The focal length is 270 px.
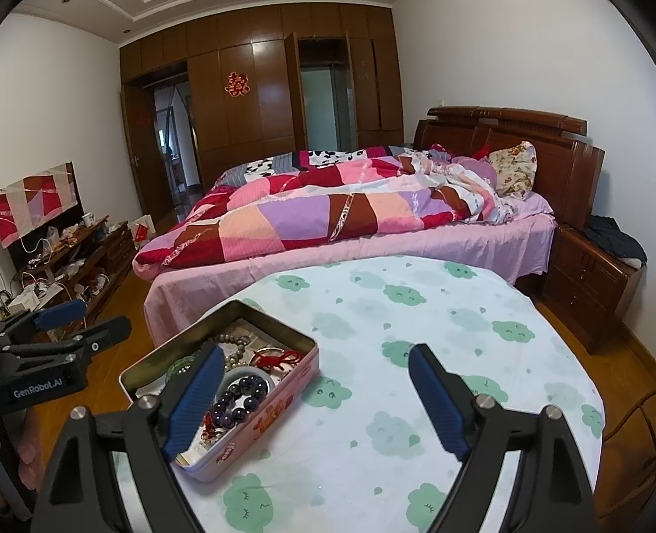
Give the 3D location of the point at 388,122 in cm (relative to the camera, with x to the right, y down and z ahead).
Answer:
(79.9, -186.2, 305.4)

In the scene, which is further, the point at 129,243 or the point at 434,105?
the point at 434,105

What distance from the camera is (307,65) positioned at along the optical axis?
9.799 ft

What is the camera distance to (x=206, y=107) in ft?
8.332

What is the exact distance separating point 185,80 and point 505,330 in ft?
14.657

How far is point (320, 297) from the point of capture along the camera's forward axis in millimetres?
423

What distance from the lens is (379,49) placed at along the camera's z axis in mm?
2537

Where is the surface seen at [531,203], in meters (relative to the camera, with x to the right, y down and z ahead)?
(1.106, -0.349, 1.115)

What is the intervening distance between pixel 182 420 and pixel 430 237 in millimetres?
1004

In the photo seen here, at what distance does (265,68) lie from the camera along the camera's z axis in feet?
8.106

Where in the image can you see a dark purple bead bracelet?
(239, 403)

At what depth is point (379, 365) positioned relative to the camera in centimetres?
30.2

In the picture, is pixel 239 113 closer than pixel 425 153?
No

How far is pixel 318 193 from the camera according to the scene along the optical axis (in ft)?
3.407

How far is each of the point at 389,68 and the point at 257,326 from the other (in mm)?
3639

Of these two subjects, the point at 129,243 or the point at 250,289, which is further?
the point at 129,243

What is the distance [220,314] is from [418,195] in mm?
980

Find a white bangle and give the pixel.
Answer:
(235, 376)

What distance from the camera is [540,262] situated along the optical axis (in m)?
1.067
